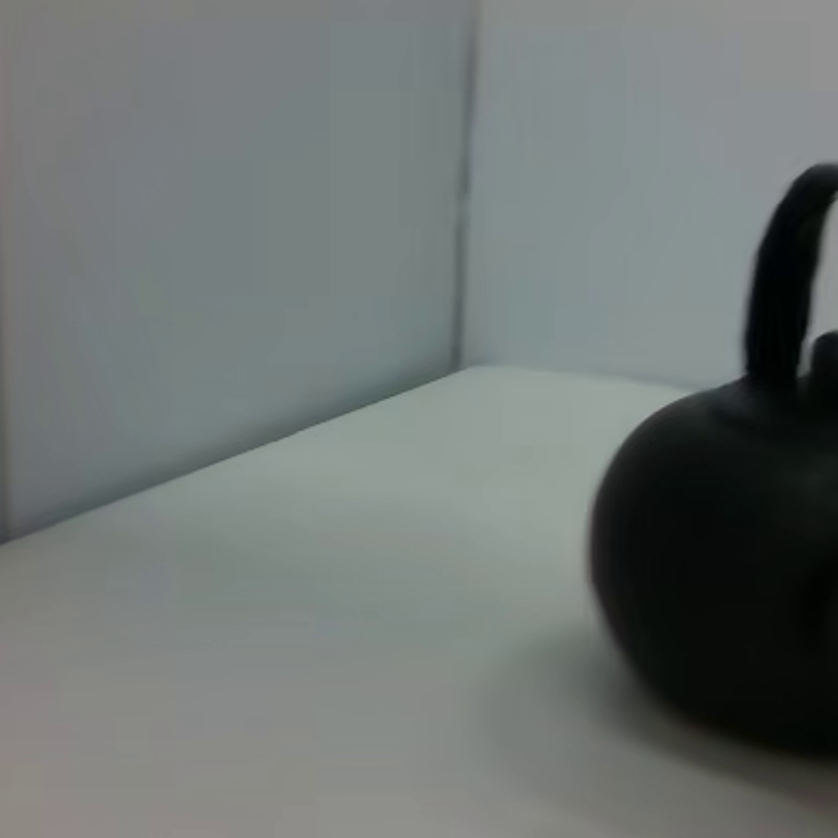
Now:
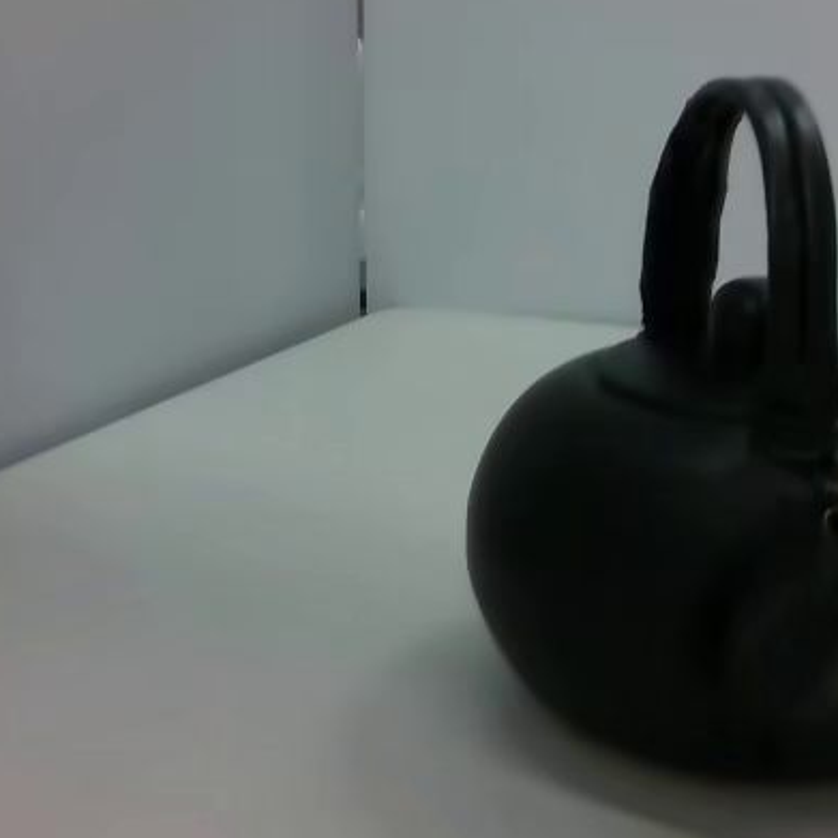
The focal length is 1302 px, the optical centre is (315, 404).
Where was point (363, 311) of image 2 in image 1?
[459, 366]
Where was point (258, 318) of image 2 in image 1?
[368, 366]
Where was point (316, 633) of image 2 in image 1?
[446, 628]
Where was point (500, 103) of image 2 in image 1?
[597, 180]
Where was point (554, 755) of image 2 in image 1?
[662, 731]
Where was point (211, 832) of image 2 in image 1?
[375, 772]
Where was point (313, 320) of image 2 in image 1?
[416, 372]
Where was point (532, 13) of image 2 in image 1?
[631, 100]
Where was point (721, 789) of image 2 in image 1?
[808, 763]
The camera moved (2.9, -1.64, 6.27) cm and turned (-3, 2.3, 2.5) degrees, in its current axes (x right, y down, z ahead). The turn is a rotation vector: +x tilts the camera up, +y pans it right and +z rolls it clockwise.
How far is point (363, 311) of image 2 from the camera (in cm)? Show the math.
In image 1: (459, 366)
Lens distortion: small
Corrected for the turn = (459, 366) rotated by (3, -2.3, -2.5) degrees = (403, 293)
Parallax in x = 403 − 363 = 40 px
Pixels from centre = 403 − 315 = 88 px
Depth = (focal length × move right − pixels from centre × move ahead) ÷ parallax = (1302 × 2.9 − 88 × 6.27) ÷ 40 = (3775.8 − 551.76) ÷ 40 = 3224.04 ÷ 40 = 80.6 cm
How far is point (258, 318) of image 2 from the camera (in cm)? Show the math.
In image 1: (368, 366)
Lens distortion: small
Corrected for the turn = (368, 366) rotated by (3, -2.3, -2.5) degrees = (313, 297)
Parallax in x = 313 − 258 = 55 px
Pixels from centre = 313 − 315 = -2 px
Depth = (focal length × move right − pixels from centre × move ahead) ÷ parallax = (1302 × 2.9 − (-2) × 6.27) ÷ 55 = (3775.8 − (-12.54)) ÷ 55 = 3788.34 ÷ 55 = 68.9 cm
